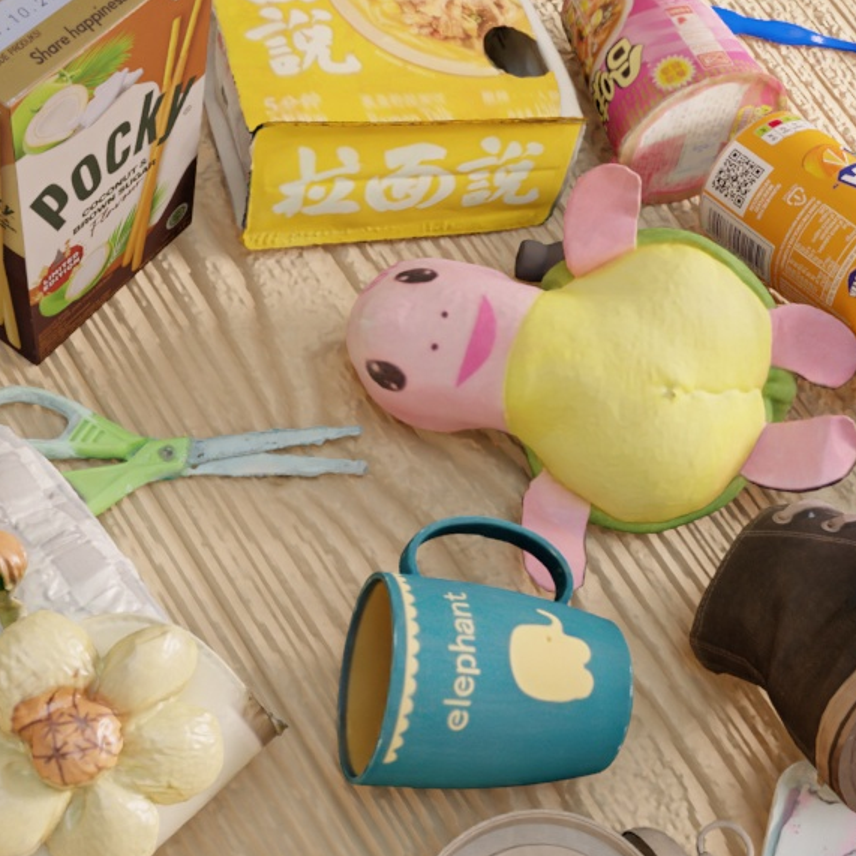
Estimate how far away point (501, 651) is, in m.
0.516
